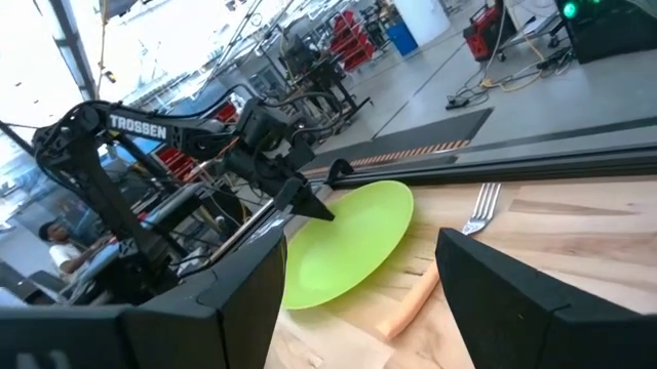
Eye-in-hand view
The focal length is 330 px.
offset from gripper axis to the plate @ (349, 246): 0.01 m to the right, 0.20 m down.
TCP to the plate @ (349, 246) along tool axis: 0.33 m.
